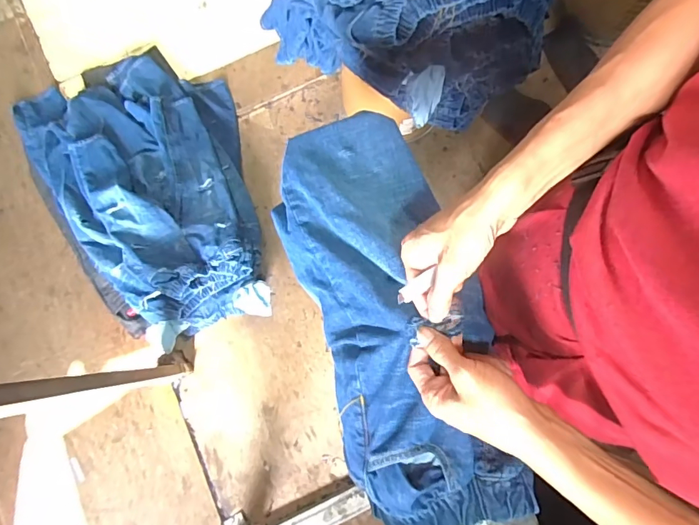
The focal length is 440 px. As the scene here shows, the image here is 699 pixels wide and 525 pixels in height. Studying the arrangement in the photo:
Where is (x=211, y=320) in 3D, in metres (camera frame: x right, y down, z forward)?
(-0.416, 0.173, 1.313)

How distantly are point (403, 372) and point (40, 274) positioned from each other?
1.49 meters

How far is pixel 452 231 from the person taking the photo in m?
0.38

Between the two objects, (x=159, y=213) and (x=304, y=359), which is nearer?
(x=159, y=213)

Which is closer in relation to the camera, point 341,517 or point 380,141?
point 380,141

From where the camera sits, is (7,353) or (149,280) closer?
(149,280)

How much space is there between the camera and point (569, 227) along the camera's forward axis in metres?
0.37

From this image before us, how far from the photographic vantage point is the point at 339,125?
559mm

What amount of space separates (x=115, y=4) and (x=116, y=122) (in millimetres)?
679

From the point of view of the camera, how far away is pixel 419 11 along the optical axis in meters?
0.70

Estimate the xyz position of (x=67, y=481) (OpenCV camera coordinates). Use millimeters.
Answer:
(-880, 684, 1344)

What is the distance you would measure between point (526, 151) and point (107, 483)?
4.614 feet

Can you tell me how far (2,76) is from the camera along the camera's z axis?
5.217 feet

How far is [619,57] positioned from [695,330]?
0.21m

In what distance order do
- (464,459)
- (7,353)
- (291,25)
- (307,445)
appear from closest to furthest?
(464,459) → (291,25) → (307,445) → (7,353)

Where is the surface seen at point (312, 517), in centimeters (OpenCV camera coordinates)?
(-10.5, 73.2, 124.6)

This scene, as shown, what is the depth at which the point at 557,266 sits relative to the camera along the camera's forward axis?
375mm

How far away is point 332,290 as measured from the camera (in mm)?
496

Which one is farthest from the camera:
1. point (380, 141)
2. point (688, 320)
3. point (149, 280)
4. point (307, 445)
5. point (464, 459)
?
point (307, 445)

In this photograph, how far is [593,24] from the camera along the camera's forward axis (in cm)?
165.6

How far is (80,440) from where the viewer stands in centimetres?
136.7

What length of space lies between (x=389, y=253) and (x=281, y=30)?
912 mm

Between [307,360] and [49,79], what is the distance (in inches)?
53.00
